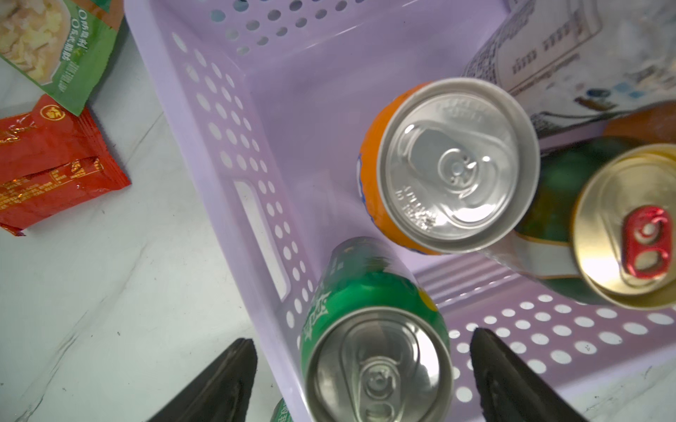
Input: If the photo were rotated 90 degrees clockwise, which would be further right: the orange can at (457, 164) or the green can at (376, 365)?
Options: the orange can | the green can
Output: the orange can
Input: If we cropped this photo down to only its left half, would the orange can at (457, 164) still be in it?
Options: no | yes
Output: no
